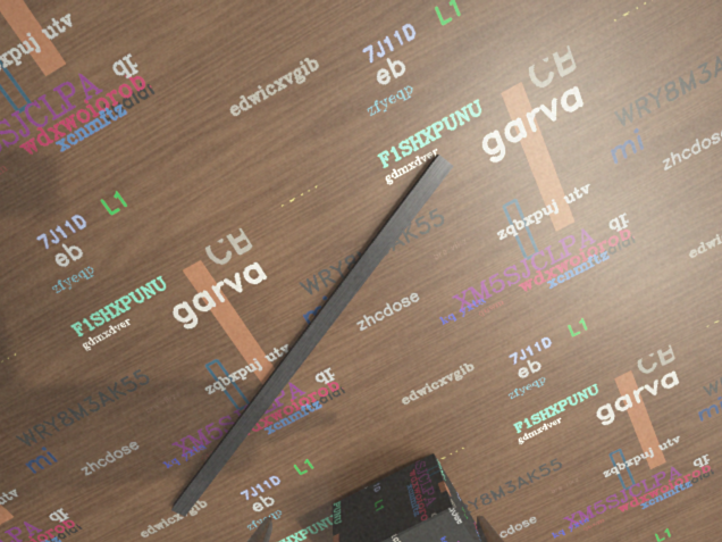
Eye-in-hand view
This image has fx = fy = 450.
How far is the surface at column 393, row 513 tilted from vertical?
0°
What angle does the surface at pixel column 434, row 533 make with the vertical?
90°
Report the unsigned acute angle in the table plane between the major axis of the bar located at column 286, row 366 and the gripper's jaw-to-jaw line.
52°
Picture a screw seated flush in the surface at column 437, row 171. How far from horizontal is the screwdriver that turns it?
89°
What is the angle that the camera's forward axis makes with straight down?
17°
